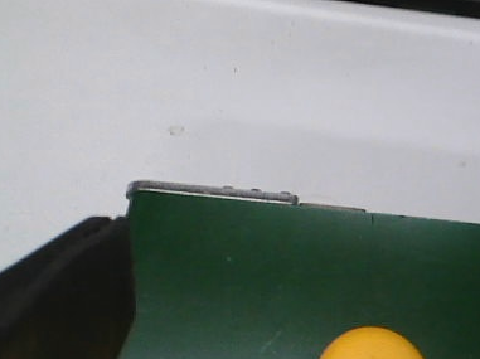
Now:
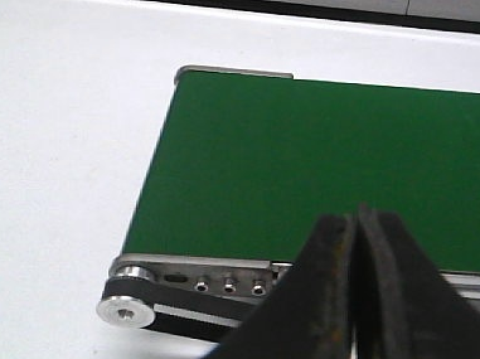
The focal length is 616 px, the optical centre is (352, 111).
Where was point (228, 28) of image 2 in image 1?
[218, 21]
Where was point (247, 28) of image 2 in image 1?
[244, 21]
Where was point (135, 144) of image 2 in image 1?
hidden
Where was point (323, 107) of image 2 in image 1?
[339, 259]
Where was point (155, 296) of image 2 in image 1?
out of view
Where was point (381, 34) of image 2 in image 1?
[427, 31]
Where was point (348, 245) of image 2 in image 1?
on the gripper
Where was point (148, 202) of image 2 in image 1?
out of view
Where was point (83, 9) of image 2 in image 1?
out of view
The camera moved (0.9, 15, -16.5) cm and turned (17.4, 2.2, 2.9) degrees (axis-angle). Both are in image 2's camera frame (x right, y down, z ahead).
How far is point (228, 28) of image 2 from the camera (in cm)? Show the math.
Match in image 1: (218, 21)
Lens distortion: small
Without the rotation = (218, 21) rotated by (-17.4, -2.2, -2.9) degrees = (193, 217)
Parallax in y = 217 - 28 = 189 px
Pixels from centre = 217 - 111 = 106 px
Depth = (focal length · move down - pixels from centre · move ahead) / parallax = (616 · 15 - 106 · (-16.5)) / 189 = (9240 - (-1749)) / 189 = 10989 / 189 = 58.1 cm
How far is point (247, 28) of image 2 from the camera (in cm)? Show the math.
Match in image 1: (244, 21)
Lens distortion: small
Without the rotation = (244, 21) rotated by (-17.4, -2.2, -2.9) degrees = (219, 216)
Parallax in y = 216 - 28 = 188 px
Pixels from centre = 216 - 111 = 105 px
Depth = (focal length · move down - pixels from centre · move ahead) / parallax = (616 · 15 - 105 · (-16.5)) / 188 = (9240 - (-1732.5)) / 188 = 10972.5 / 188 = 58.4 cm
